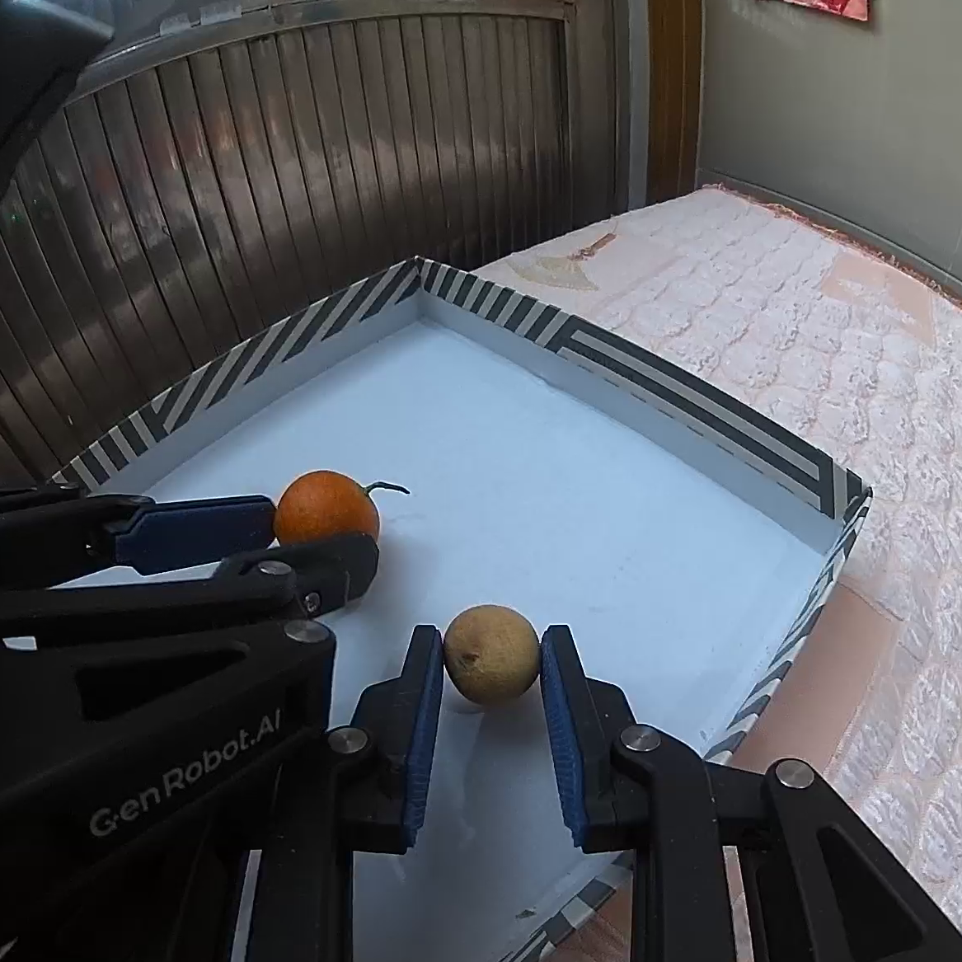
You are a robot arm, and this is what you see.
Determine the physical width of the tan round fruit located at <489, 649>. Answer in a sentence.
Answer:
That'd be about 2.2 centimeters.
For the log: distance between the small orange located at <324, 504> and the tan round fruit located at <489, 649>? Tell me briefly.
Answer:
6.4 centimeters
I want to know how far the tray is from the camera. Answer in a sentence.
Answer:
I'd estimate 17.5 centimeters.
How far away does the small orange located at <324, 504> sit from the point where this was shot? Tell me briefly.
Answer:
Somewhere near 13.9 centimeters.
